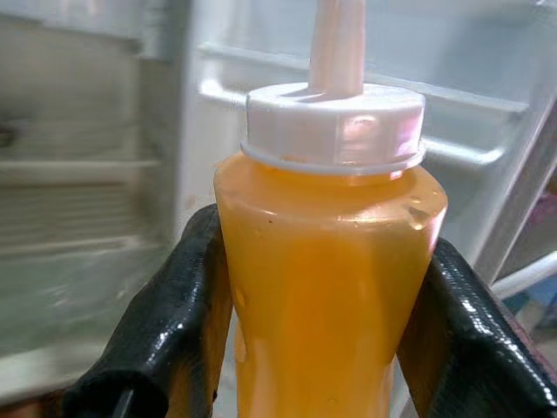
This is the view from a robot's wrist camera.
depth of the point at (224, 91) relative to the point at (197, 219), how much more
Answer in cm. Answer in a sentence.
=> The distance from the camera to the point at (224, 91) exceeds that to the point at (197, 219) by 30.6 centimeters.
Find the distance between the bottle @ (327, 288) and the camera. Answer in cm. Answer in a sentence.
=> The photo places the bottle @ (327, 288) at a depth of 6.2 centimeters.
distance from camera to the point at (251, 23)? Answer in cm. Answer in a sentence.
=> From the lens, the point at (251, 23) is about 35.5 centimeters away.
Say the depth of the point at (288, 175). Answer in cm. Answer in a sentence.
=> In this image, the depth of the point at (288, 175) is roughly 6.3 centimeters.
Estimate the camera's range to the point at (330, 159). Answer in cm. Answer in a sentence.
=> The estimated depth of the point at (330, 159) from the camera is 6.0 centimeters.
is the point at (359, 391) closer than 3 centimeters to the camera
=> no
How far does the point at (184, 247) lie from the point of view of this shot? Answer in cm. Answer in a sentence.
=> From where the picture was taken, the point at (184, 247) is about 7.0 centimeters away.
